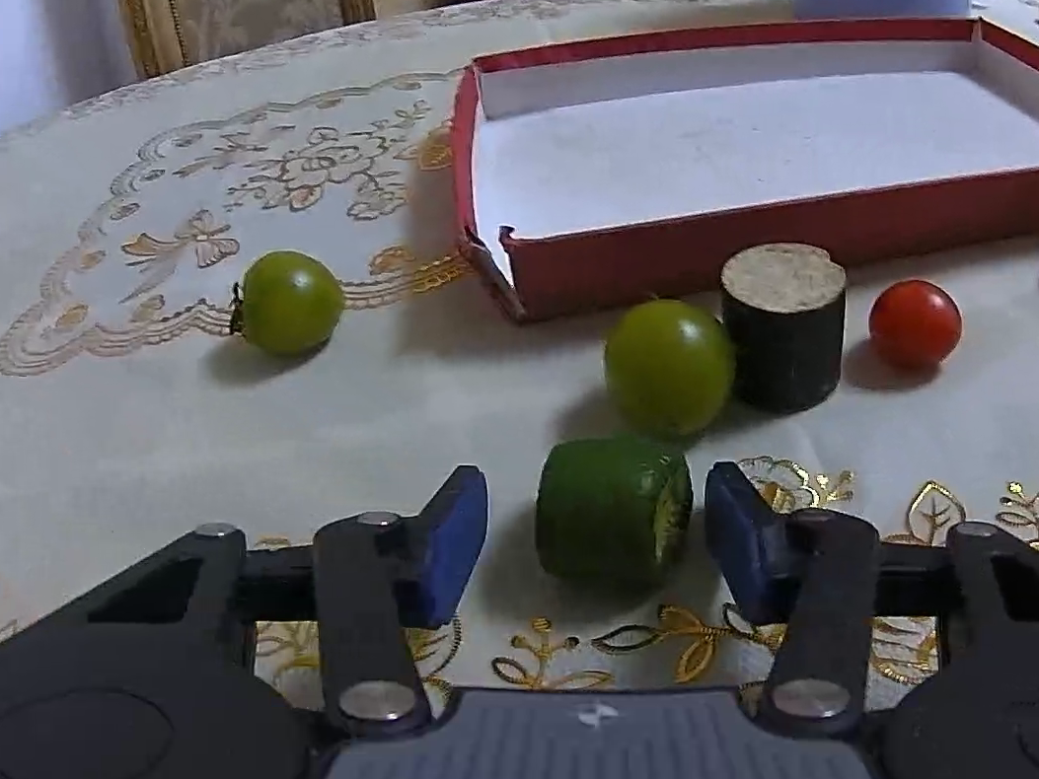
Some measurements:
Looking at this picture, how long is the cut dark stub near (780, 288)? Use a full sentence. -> The true length of the cut dark stub near (780, 288), not its pixel size, is 4.6 cm.
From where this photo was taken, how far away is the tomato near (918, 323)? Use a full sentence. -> From the viewpoint of this photo, the tomato near (918, 323) is 19.2 cm away.
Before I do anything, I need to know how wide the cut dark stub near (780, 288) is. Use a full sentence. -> For the cut dark stub near (780, 288), the width is 3.1 cm.
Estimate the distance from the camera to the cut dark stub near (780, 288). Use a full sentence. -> From the viewpoint of this photo, the cut dark stub near (780, 288) is 18.5 cm away.
